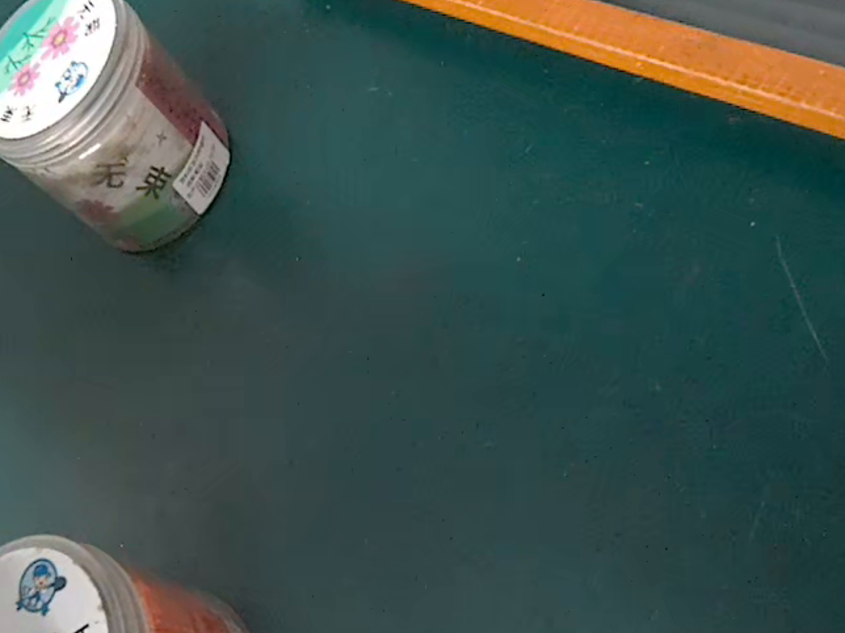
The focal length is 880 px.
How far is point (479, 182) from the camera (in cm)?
37.4
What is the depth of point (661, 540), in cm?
29.3
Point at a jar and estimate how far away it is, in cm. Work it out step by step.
Location: (89, 109)
Endpoints: (38, 186), (168, 55)
Apparent size = √((168 − 38)² + (186 − 55)²) = 185 px
True size ≈ 7.8 cm
Distance from the camera = focal length × true size / apparent size = 880 × 7.8 / 185 = 37.1 cm
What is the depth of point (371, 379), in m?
0.361
